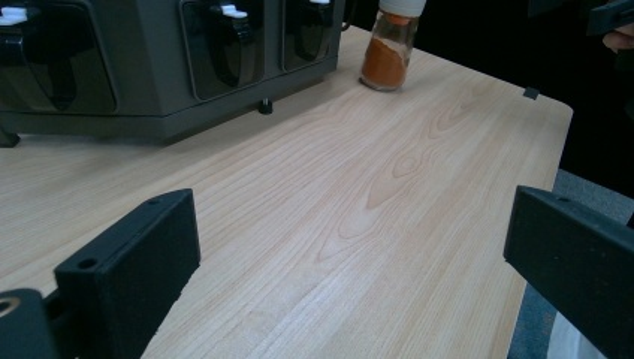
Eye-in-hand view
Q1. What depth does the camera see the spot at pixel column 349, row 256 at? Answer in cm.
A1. Approximately 26.3 cm.

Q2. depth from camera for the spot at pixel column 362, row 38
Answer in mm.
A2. That's 715 mm.

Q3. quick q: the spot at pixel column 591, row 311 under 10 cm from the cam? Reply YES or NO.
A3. YES.

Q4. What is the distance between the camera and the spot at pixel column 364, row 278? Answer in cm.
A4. Its depth is about 24.8 cm.

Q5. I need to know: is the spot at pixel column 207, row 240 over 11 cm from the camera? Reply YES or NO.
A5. YES.

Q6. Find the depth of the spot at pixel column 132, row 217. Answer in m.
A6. That's 0.073 m.

